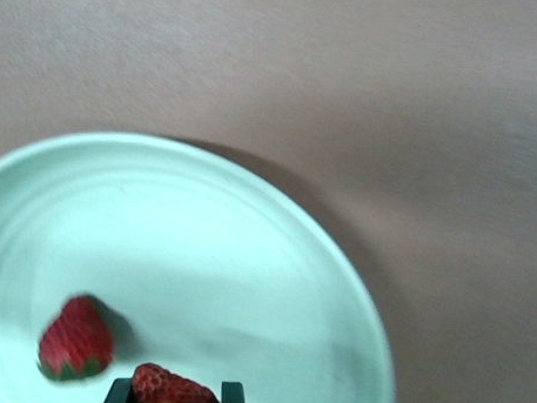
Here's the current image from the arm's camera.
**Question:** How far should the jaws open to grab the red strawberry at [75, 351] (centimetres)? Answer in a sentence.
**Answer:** To grasp the red strawberry at [75, 351], the gripper must open about 2.7 centimetres.

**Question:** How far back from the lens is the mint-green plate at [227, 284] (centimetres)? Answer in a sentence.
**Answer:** Relative to the camera, the mint-green plate at [227, 284] sits at a depth of 18.3 centimetres.

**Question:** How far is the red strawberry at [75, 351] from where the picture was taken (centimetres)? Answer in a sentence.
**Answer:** The red strawberry at [75, 351] is at a depth of 17.8 centimetres.

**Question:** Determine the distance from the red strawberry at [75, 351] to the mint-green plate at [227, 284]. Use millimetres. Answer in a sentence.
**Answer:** The direct distance between the red strawberry at [75, 351] and the mint-green plate at [227, 284] works out to 65 millimetres.

